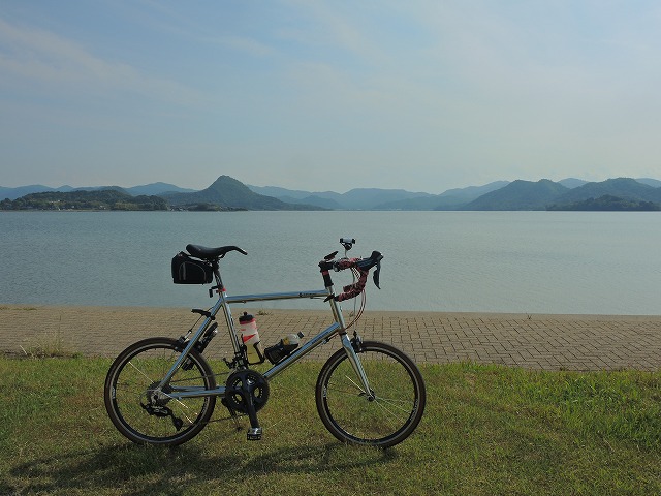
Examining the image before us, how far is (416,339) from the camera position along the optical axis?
7578 millimetres

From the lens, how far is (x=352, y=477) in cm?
347

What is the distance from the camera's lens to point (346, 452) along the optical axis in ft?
12.5

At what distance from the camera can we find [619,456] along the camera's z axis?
375 cm

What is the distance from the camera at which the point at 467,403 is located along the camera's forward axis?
187 inches

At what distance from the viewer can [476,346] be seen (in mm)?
7148

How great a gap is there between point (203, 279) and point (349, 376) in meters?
1.17

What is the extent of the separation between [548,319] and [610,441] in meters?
5.16

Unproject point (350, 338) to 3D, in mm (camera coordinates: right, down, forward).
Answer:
(134, 601, 3814)

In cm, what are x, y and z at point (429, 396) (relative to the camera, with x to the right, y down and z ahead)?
(84, 127, 491)

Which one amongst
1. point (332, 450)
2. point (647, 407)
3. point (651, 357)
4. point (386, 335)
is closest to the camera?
point (332, 450)

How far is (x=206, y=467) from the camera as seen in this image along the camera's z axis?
143 inches

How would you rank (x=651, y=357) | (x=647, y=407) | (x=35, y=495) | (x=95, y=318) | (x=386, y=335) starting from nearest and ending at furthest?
1. (x=35, y=495)
2. (x=647, y=407)
3. (x=651, y=357)
4. (x=386, y=335)
5. (x=95, y=318)

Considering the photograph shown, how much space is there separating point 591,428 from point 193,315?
7.08 meters

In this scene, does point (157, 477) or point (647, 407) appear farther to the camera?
point (647, 407)

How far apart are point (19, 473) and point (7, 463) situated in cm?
19

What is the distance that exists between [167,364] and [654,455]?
10.8 feet

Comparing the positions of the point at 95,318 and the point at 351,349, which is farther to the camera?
the point at 95,318

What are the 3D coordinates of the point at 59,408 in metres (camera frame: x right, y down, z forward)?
(-2.20, 1.30, 4.66)

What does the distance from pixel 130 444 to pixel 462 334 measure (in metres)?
5.04

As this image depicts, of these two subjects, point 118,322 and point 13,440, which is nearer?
point 13,440

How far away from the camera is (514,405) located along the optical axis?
468cm

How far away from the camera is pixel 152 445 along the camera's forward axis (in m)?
3.93
